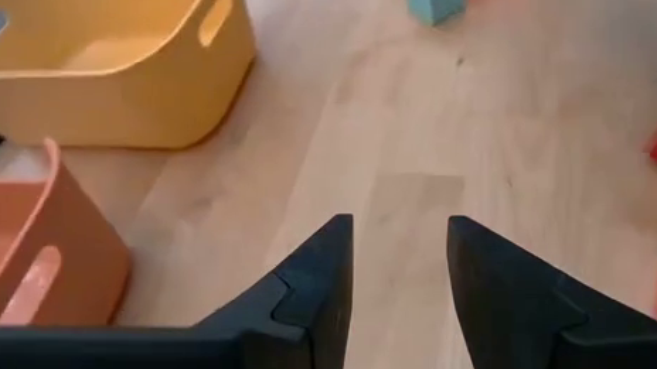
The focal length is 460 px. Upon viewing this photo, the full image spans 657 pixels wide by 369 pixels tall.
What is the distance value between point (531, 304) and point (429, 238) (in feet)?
0.532

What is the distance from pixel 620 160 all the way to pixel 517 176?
5.1 cm

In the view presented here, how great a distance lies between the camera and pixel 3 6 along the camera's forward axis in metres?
0.353

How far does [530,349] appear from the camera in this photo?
6.5 cm

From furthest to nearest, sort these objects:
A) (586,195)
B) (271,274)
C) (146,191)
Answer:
1. (146,191)
2. (586,195)
3. (271,274)

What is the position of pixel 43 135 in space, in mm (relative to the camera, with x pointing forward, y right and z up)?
(321, -193, 34)

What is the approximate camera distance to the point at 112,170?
1.025 feet

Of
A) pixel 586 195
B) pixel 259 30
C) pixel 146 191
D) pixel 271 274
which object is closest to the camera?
pixel 271 274

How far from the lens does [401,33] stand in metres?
0.321

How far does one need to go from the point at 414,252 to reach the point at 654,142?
0.420 feet

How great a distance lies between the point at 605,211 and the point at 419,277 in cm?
9.3

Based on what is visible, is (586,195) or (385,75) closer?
(586,195)

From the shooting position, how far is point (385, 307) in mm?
210

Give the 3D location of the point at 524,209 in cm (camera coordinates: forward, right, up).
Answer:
(22.0, 9.6, -1.2)

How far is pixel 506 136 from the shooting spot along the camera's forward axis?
0.809 ft

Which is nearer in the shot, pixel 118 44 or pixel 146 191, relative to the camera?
pixel 146 191

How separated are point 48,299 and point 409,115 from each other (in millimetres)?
202

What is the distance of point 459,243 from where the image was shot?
0.095 m

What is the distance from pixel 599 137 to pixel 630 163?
2.1cm

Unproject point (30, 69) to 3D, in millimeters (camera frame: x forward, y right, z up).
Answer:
(371, -235, 91)

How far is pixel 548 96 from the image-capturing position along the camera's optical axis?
0.255 metres

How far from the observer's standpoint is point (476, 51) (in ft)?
0.955
